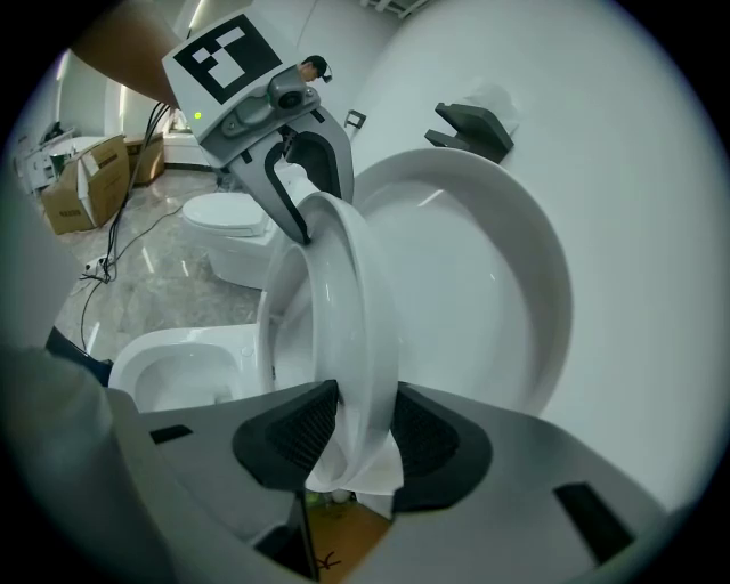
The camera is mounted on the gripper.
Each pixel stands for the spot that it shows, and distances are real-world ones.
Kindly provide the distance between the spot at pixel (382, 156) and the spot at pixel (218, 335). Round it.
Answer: ~90 centimeters
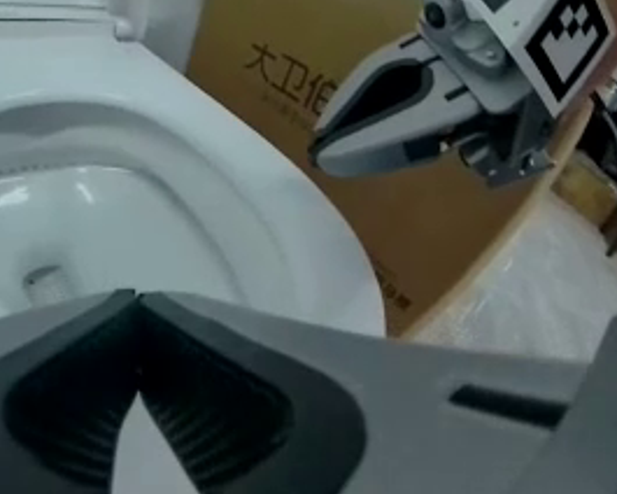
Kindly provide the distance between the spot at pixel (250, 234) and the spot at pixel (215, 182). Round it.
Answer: ~6 centimeters
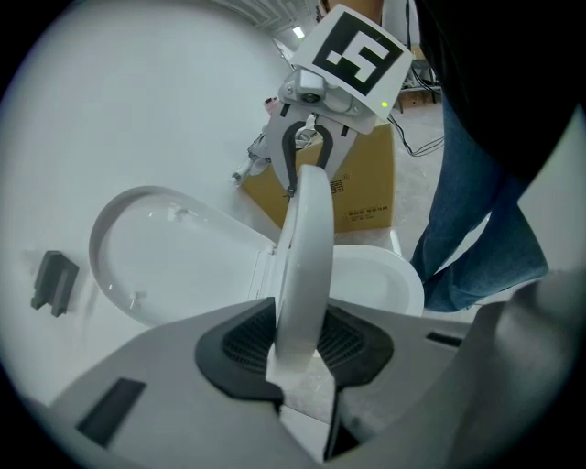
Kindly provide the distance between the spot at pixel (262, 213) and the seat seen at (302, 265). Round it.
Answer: ~91 centimeters
